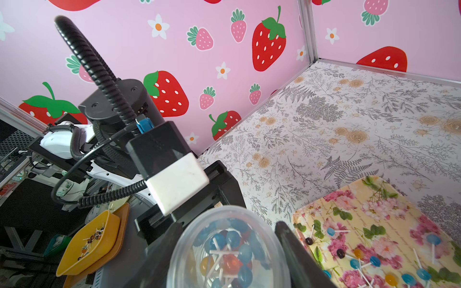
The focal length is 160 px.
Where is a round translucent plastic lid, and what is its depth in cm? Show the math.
Position in the image: (220, 261)
Opposite edges: (175, 246), (281, 246)
Span in the image = 281 - 175 = 106 px
Actual span ~ 5.2 cm
Distance = focal length * actual span / span in the image = 160 * 5.2 / 106 = 7.8 cm
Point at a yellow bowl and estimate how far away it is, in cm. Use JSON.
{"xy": [71, 266], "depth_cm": 59.5}
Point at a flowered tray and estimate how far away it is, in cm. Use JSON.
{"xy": [389, 228], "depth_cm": 30.7}
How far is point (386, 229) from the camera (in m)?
0.309
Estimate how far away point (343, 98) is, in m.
0.548
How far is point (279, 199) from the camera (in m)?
0.449
